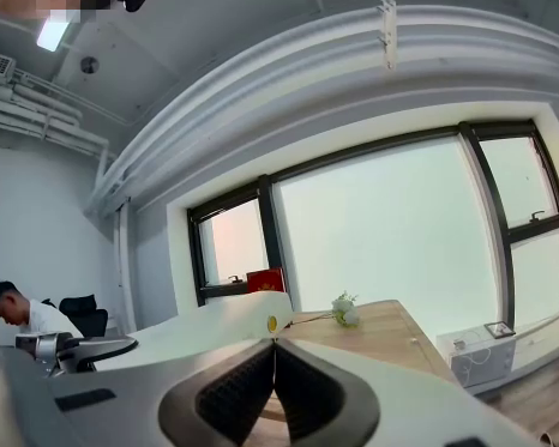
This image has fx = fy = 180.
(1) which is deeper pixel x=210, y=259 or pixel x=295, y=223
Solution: pixel x=210, y=259
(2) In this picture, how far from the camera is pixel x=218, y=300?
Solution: 158 centimeters
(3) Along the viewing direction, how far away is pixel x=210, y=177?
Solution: 143 centimeters
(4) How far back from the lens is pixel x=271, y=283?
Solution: 77 centimeters
